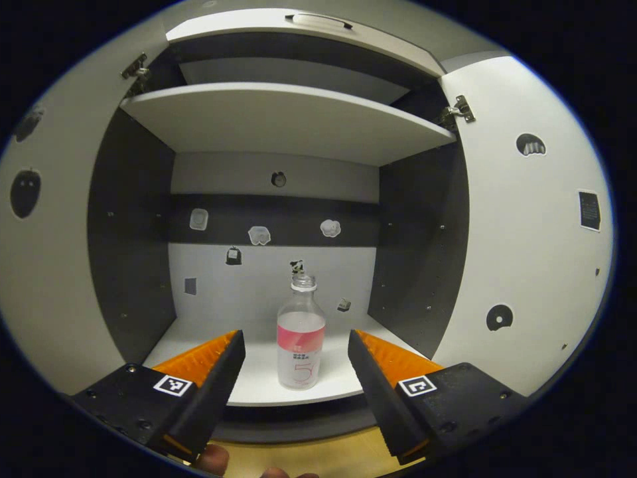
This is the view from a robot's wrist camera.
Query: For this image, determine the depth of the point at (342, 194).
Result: 0.468 m
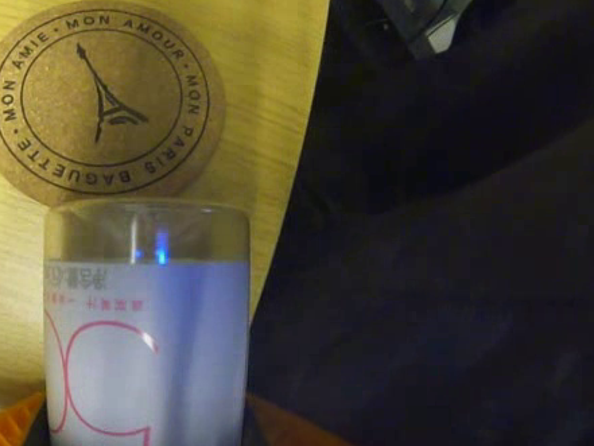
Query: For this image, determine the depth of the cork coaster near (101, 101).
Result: 0.129 m
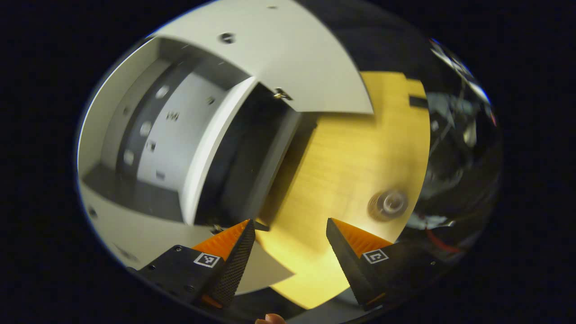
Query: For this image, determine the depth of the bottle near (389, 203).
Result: 0.266 m
